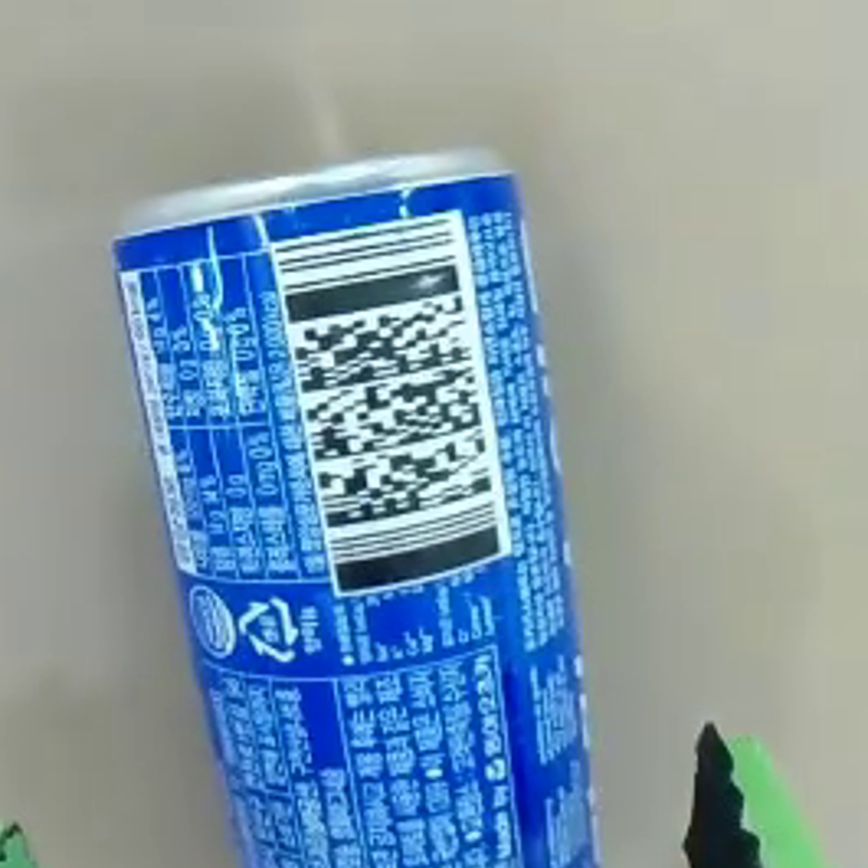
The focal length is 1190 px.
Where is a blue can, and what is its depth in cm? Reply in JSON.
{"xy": [384, 663], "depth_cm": 13.5}
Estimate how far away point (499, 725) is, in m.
0.139
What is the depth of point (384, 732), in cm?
13.7
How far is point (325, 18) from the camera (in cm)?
16.7
